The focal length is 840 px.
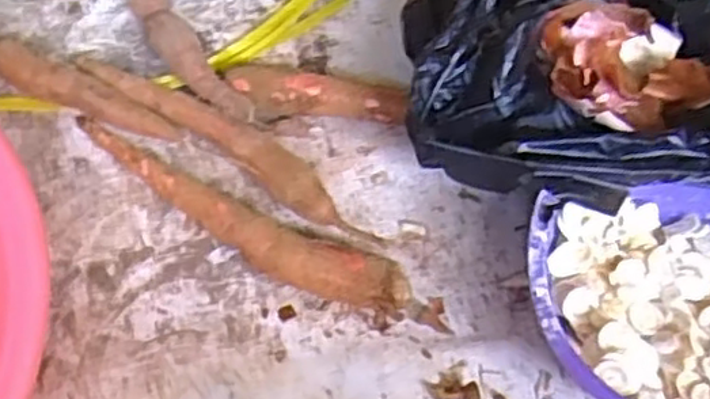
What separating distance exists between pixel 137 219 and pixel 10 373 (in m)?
0.196

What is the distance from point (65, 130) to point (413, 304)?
0.971 ft

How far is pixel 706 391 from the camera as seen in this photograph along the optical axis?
0.517 metres

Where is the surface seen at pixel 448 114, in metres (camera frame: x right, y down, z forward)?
(0.062, -0.057, 0.566)

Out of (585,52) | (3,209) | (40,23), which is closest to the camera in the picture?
(3,209)

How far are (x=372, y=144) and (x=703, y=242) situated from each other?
0.238 m

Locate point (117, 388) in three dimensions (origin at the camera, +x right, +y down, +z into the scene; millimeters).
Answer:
(-151, 121, 528)

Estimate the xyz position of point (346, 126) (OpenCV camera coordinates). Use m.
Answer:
(-0.007, -0.057, 0.657)

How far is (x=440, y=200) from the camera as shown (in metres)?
0.629

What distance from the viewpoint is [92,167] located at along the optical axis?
24.28 inches

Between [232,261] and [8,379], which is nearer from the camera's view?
[8,379]

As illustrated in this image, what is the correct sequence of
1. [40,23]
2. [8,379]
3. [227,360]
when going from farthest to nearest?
[40,23]
[227,360]
[8,379]

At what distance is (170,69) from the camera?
65.2 cm

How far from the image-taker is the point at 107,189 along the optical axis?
1.991 ft

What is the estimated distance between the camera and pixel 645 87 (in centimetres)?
62.9

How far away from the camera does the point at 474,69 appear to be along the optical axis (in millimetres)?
563

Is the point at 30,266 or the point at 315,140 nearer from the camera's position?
the point at 30,266

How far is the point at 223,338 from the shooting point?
555 millimetres

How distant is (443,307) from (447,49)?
0.571ft

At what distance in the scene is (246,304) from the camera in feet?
1.871

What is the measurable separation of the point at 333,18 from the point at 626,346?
1.171ft

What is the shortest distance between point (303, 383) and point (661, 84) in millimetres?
335

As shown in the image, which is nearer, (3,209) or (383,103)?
(3,209)
